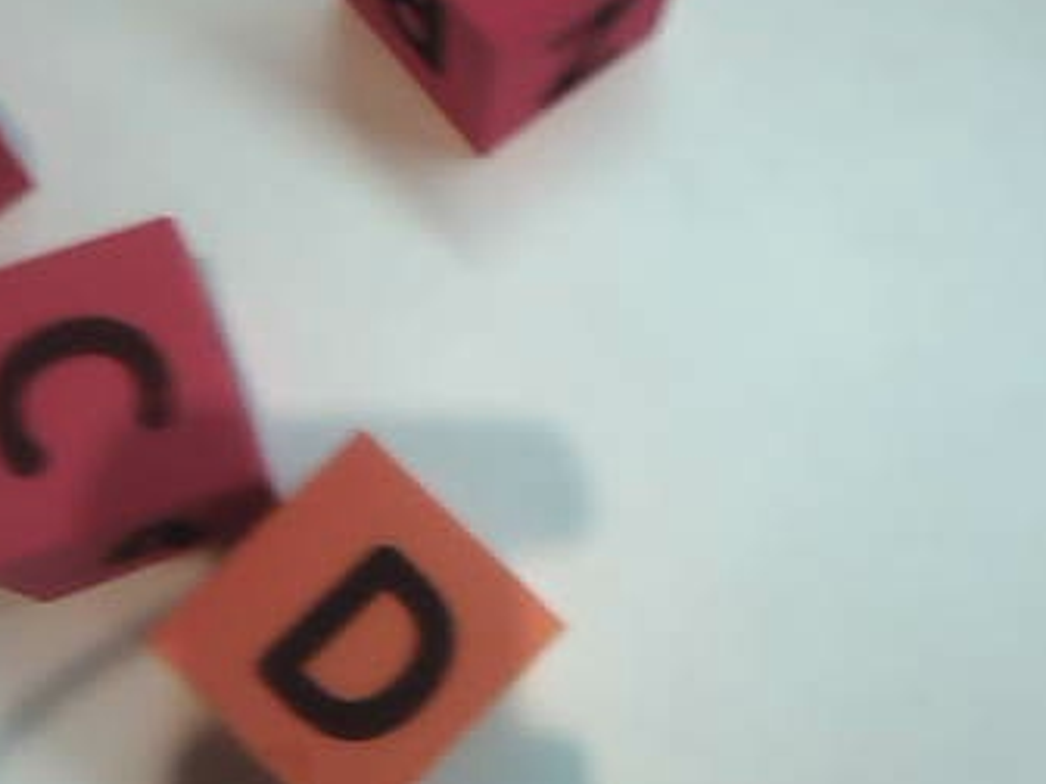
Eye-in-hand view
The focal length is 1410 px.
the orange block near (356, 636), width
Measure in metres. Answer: 0.051 metres
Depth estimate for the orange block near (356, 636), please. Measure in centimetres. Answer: 23.6 centimetres
